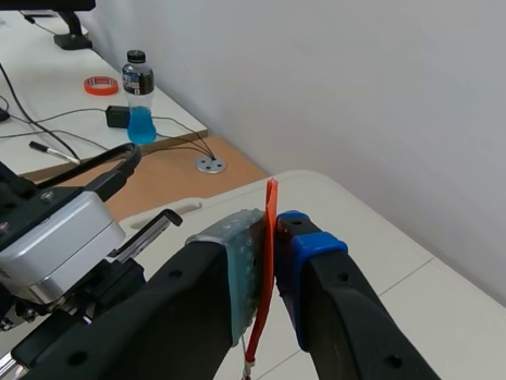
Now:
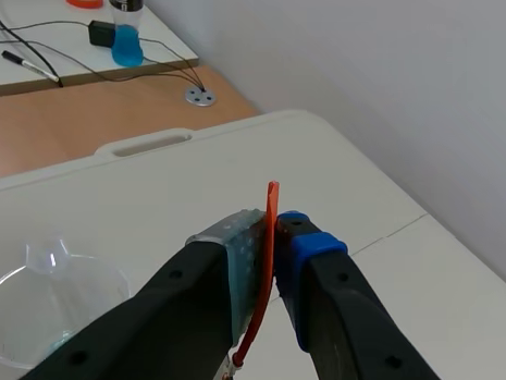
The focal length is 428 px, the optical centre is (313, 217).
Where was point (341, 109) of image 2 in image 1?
[343, 164]
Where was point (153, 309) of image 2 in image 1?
on the gripper
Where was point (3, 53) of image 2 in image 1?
[30, 144]
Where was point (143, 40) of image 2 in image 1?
[155, 118]
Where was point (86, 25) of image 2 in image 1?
[104, 110]
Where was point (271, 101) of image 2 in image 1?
[278, 163]
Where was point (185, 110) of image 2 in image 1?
[196, 179]
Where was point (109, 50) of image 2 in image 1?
[125, 131]
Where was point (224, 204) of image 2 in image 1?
hidden
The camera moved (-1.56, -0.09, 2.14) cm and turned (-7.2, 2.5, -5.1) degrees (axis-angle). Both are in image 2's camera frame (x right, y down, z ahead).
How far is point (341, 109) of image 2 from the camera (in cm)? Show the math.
In image 1: (343, 164)
Lens distortion: small
With the camera's turn undone = (343, 164) rotated by (7.2, -2.5, 5.1) degrees = (332, 111)
Disparity in x = 332 - 341 = -9 px, too small to triangulate
Depth by eye ≈ 81.9 cm
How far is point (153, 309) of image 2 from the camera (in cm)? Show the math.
In image 1: it moves with the camera, so can't triangulate
Depth by eye ≈ 7.5 cm
